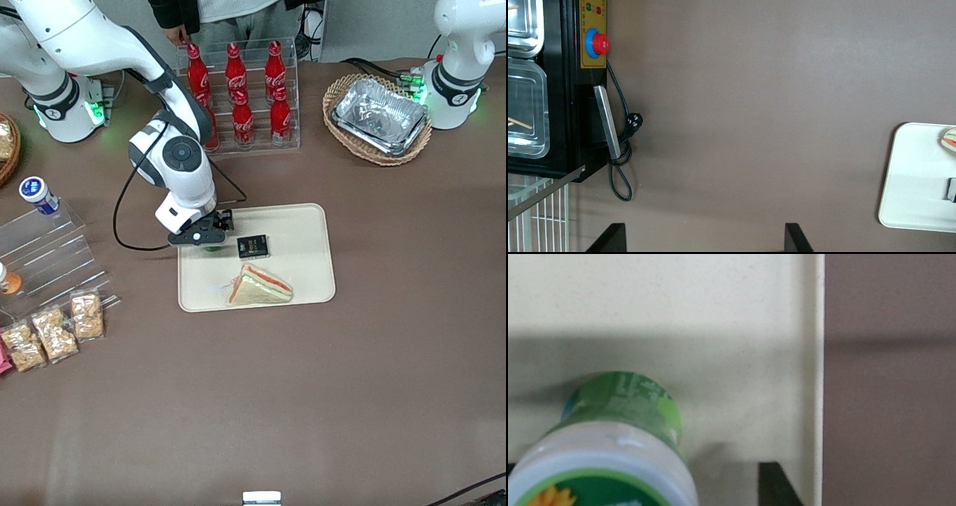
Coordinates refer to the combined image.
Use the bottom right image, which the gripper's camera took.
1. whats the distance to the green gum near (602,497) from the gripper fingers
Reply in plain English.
The green gum near (602,497) lies roughly 0.054 metres from the fingertips.
